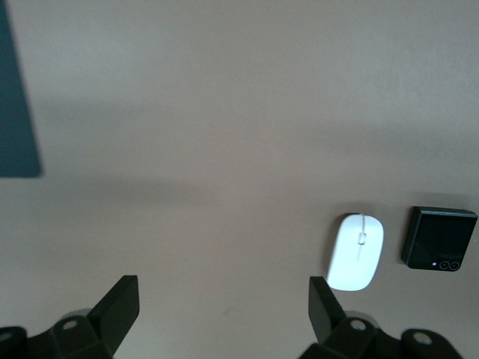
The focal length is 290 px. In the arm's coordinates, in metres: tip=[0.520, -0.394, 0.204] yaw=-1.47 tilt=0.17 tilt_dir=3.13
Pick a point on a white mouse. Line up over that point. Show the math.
White mouse: at (356, 252)
Where the gripper would land: (236, 189)
Gap right in the picture ≈ 0.150 m
Gap up in the picture ≈ -0.079 m
Picture right, in the arm's axes = (cos(yaw), sin(yaw)) = (cos(-1.47), sin(-1.47)) = (0.101, -0.995)
Picture up, in the arm's axes = (-sin(yaw), cos(yaw)) = (0.995, 0.101)
Move = gap right × picture right + gap up × picture up = 0.150 × (0.101, -0.995) + (-0.079) × (0.995, 0.101) = (-0.063, -0.157) m
New position = tip + move = (0.520, -0.394) + (-0.063, -0.157) = (0.457, -0.551) m
Distance to move = √((-0.063)² + (-0.157)²) = 0.169 m
Lined up before moving (within 0.02 m)? 0.169 ≥ 0.02, so no
